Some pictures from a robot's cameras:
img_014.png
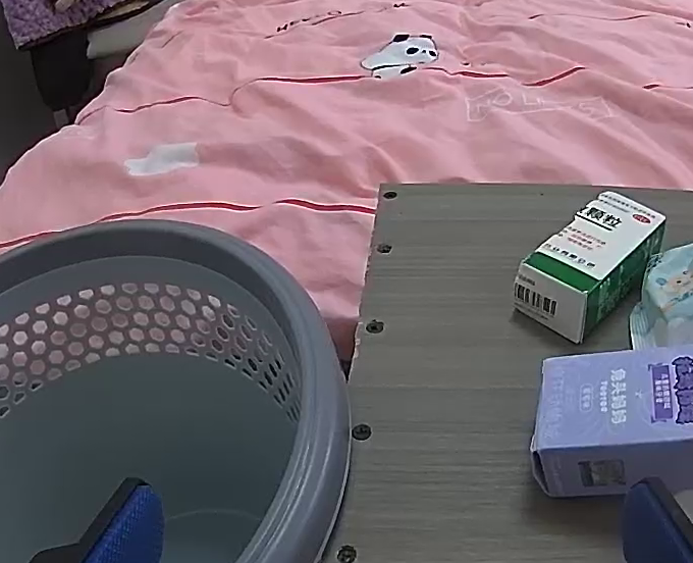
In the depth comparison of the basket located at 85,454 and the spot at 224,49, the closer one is the basket located at 85,454.
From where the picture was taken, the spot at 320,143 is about 559 millimetres away.
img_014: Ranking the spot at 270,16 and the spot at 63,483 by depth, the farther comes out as the spot at 270,16.
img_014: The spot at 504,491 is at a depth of 220 millimetres.
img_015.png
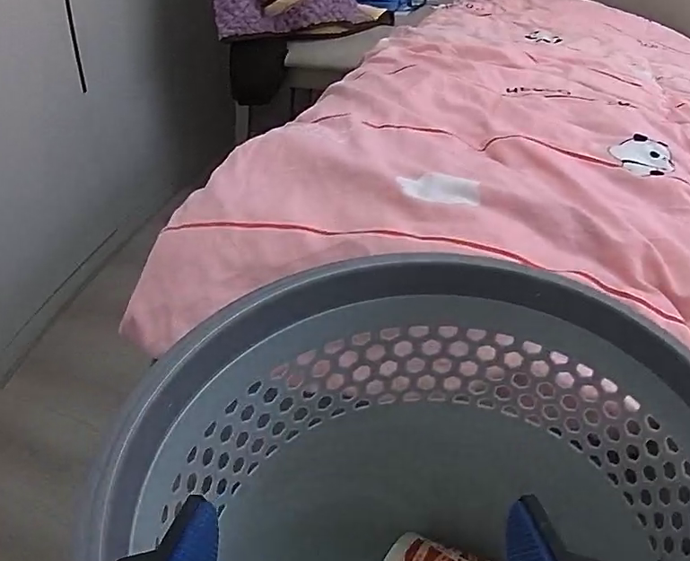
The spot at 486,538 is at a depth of 337 millimetres.
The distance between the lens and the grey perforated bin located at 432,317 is 268 millimetres.
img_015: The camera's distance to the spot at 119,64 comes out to 1261 millimetres.
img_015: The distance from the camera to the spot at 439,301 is 264 millimetres.
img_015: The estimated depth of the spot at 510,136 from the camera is 604 millimetres.
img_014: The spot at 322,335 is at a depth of 255 millimetres.
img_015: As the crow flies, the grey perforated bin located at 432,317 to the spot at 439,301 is 9 millimetres.
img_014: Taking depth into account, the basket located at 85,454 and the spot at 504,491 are 298 millimetres apart.
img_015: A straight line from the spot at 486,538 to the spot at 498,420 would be 106 millimetres long.
